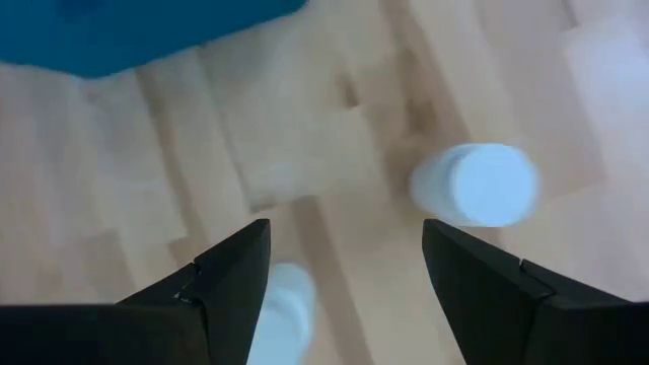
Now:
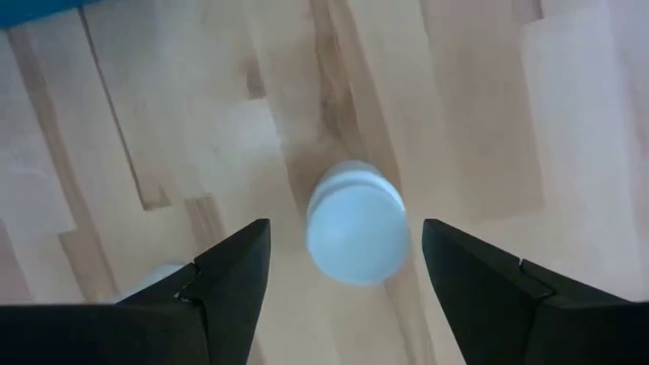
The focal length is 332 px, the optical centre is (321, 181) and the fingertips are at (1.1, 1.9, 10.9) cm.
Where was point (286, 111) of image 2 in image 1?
[376, 116]
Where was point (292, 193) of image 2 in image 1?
[386, 185]
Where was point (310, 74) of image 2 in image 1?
[395, 84]
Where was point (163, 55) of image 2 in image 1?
[270, 77]
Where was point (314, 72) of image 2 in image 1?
[398, 82]
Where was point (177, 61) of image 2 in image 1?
[282, 81]
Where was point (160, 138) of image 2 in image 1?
[267, 147]
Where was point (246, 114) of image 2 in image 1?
[343, 121]
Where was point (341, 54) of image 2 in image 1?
[419, 65]
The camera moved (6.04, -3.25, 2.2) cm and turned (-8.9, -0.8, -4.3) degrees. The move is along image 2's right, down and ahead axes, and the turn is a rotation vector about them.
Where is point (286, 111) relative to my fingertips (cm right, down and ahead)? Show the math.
Match in image 1: (376, 116)
Lens distortion: small
Corrected for the turn = (376, 116) rotated by (8.9, 0.8, 4.3) degrees = (390, 65)
Shift in x = 390 - 286 = 104 px
Pixels from centre = 390 - 321 = 69 px
Depth = (focal length * move right - pixels from centre * move ahead) / shift = (332 * 6.04 - 69 * 2.2) / 104 = (2005.28 - 151.8) / 104 = 1853.48 / 104 = 17.8 cm
Right of the camera = (x - centre x) * depth / focal length = (286 - 321) * 17.8 / 332 = -1.9 cm
Down from the camera = (y - centre y) * depth / focal length = (111 - 181) * 17.8 / 332 = -3.8 cm
Offset = (right, down, depth) - fingertips = (-1.9, -3.8, 17.8) - (1.1, 1.9, 10.9) = (-3.0, -5.7, 6.9) cm
If I closed now, would that point be between the fingertips? no
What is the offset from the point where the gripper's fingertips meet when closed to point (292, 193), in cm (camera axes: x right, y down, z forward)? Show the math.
Match in image 1: (386, 185)
Lens distortion: small
Corrected for the turn = (386, 185) rotated by (8.9, 0.8, 4.3) degrees = (393, 138)
Shift in x = 393 - 292 = 101 px
Pixels from centre = 393 - 321 = 72 px
Depth = (focal length * move right - pixels from centre * move ahead) / shift = (332 * 6.04 - 72 * 2.2) / 101 = (2005.28 - 158.4) / 101 = 1846.88 / 101 = 18.3 cm
Right of the camera = (x - centre x) * depth / focal length = (292 - 321) * 18.3 / 332 = -1.6 cm
Down from the camera = (y - centre y) * depth / focal length = (193 - 181) * 18.3 / 332 = 0.7 cm
Offset = (right, down, depth) - fingertips = (-1.6, 0.7, 18.3) - (1.1, 1.9, 10.9) = (-2.7, -1.2, 7.4) cm
If I closed now, would that point be between the fingertips? no
